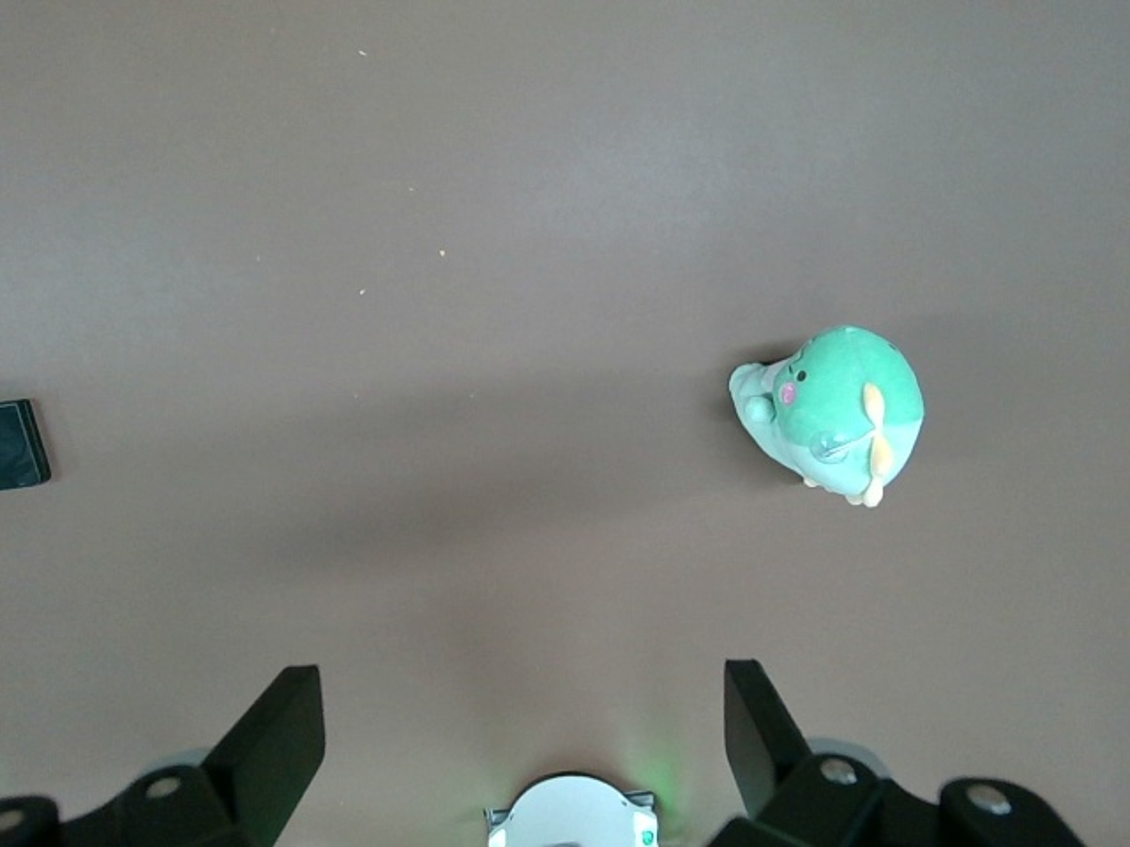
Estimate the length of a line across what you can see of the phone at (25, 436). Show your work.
Actual size ~ 8.6 cm
Edges: (25, 399), (25, 487)
Apparent size = 487 - 399 = 88 px
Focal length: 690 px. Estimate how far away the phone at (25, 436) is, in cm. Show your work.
Depth = focal length * actual size / apparent size = 690 * 8.6 / 88 = 67.4 cm
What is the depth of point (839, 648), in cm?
70.1
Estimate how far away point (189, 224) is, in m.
0.613
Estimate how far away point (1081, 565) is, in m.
0.678
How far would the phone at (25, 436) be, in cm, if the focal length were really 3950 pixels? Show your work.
Depth = focal length * actual size / apparent size = 3950 * 8.6 / 88 = 386.0 cm
